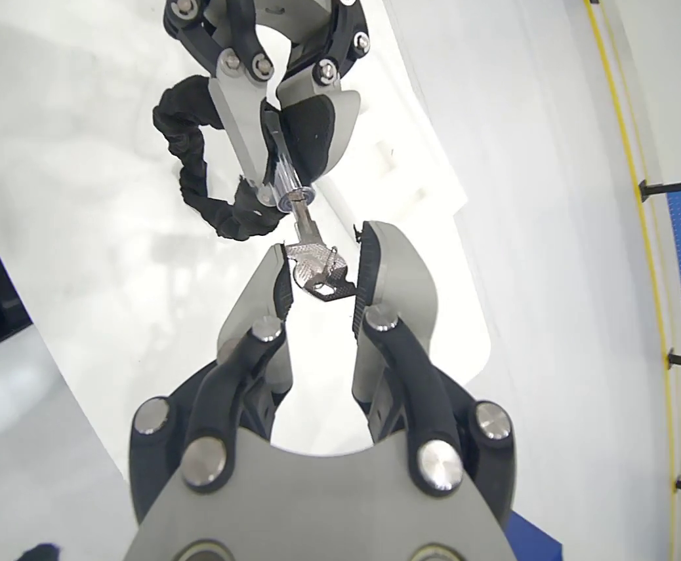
(1) Depth-wise, the key seen at (311, 260) or the spot at (598, 304): which comes first?
Solution: key seen at (311, 260)
(2) What's the distance from my viewpoint to the spot at (103, 422)? Report lengths in centimeters. Leave out the unit.
Solution: 35.6
(3) The spot at (51, 514) — depth? Report lengths in centimeters. Leave out the unit.
Solution: 82.5
(4) Next: the spot at (569, 531) or the spot at (227, 352), which is closer to the camera?
Solution: spot at (227, 352)
(5) Depth order question: does the spot at (422, 97) come after the spot at (401, 115) going away from the camera?
Solution: Yes.
(6) Give me the direct distance from the spot at (227, 352) to the key seen at (311, 260). Report lengths in centimeters. Leave out the unit.
Solution: 4.7
(7) Find the distance between the spot at (569, 531) and the spot at (598, 304). Report lengths in centimeters. Leave out the unit.
Solution: 142.8
